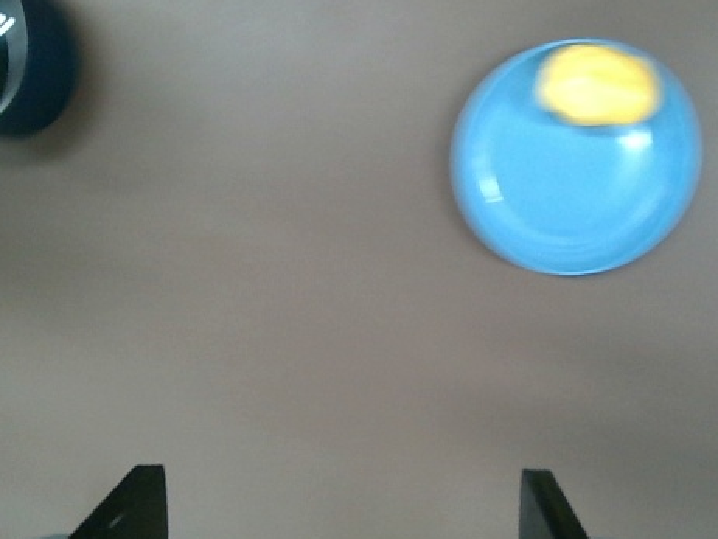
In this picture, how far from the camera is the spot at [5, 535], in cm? 69.2 cm.
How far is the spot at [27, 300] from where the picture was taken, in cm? 63.7 cm.
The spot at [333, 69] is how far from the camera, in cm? 54.2 cm.
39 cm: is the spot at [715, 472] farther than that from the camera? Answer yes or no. Yes.
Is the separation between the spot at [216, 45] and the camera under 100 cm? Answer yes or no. Yes.
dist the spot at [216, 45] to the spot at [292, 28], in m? 0.073 m.
